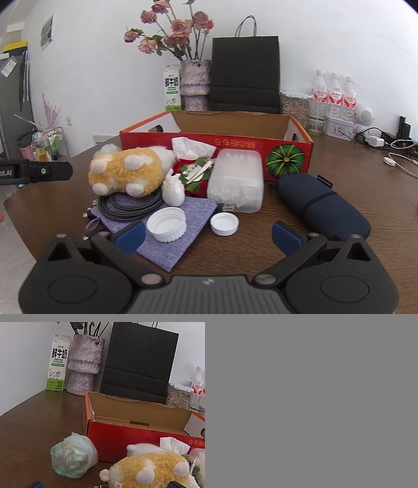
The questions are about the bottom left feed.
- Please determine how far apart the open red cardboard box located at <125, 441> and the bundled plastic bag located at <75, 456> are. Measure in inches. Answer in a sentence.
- In the real scene, the open red cardboard box located at <125, 441> and the bundled plastic bag located at <75, 456> are separated by 3.7 inches, point to point.
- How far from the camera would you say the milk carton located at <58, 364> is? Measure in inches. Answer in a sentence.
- In this image, the depth of the milk carton located at <58, 364> is roughly 29.5 inches.
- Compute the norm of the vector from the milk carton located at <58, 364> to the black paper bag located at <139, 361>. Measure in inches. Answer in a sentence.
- The vector from the milk carton located at <58, 364> to the black paper bag located at <139, 361> has a length of 12.5 inches.
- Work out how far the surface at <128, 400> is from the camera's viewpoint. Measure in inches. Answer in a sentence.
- The distance from the camera to the surface at <128, 400> is 20.6 inches.
